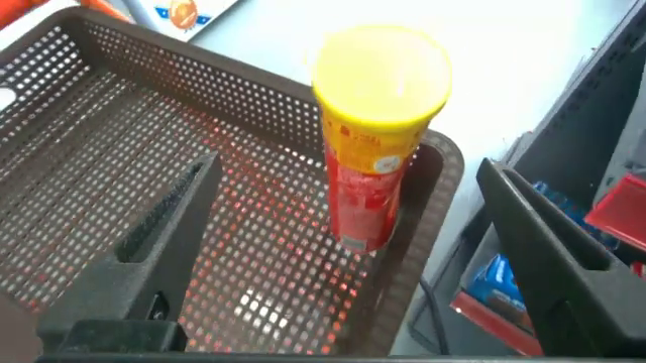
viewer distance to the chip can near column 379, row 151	182 millimeters
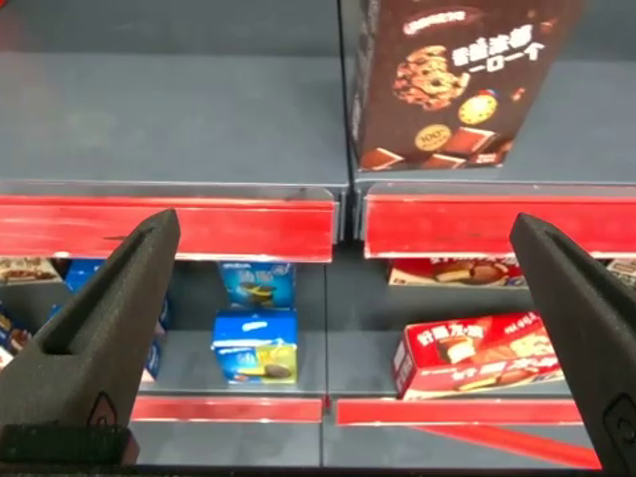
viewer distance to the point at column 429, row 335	526 millimeters
